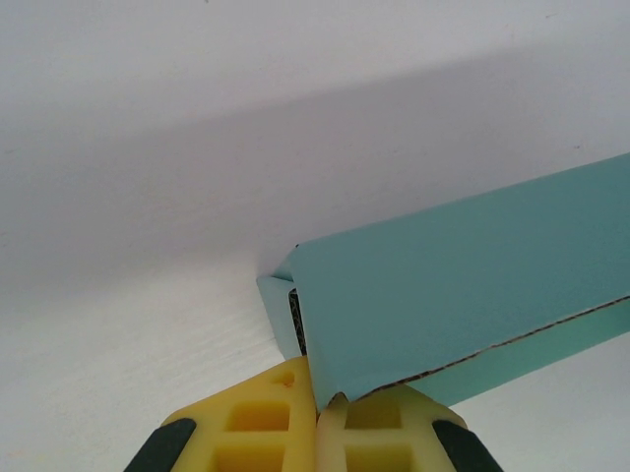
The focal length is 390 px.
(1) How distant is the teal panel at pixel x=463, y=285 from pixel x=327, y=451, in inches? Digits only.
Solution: 1.8
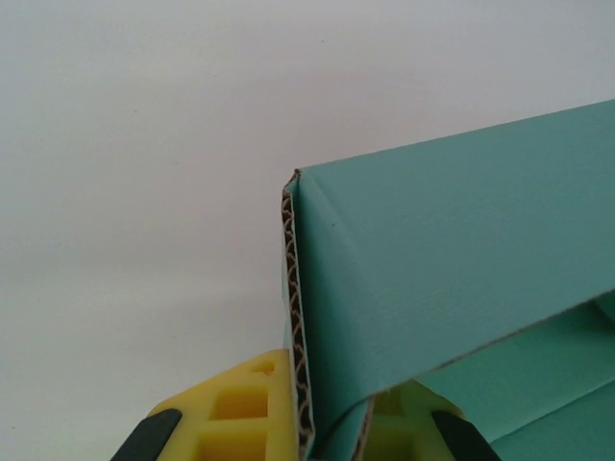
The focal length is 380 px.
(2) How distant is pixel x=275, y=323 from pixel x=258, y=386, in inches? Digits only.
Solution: 7.9
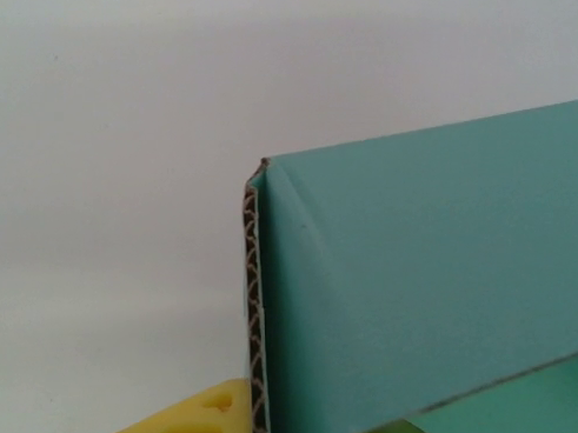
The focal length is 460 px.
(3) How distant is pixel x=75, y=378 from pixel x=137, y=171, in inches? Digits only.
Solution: 4.9
